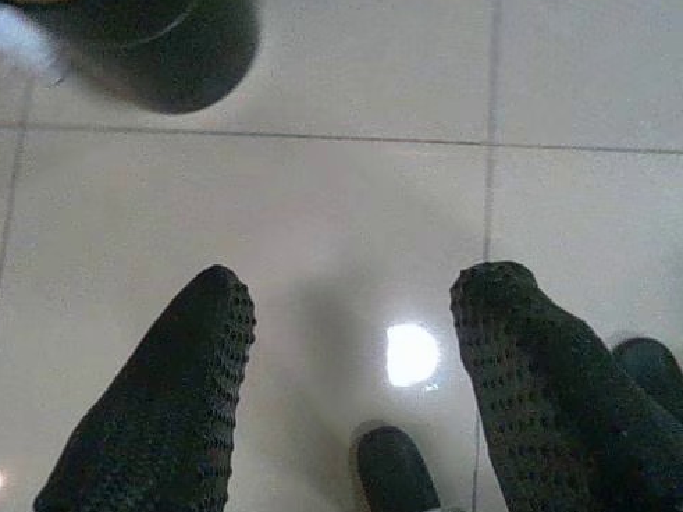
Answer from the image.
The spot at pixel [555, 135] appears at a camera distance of 60cm.
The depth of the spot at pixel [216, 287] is 9cm.
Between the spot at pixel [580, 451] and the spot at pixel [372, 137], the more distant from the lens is the spot at pixel [372, 137].
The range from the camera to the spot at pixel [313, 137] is 62cm.
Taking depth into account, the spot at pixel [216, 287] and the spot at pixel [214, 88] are 55cm apart.
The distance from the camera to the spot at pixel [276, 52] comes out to 63cm.
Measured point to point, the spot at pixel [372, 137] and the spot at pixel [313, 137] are 6cm apart.
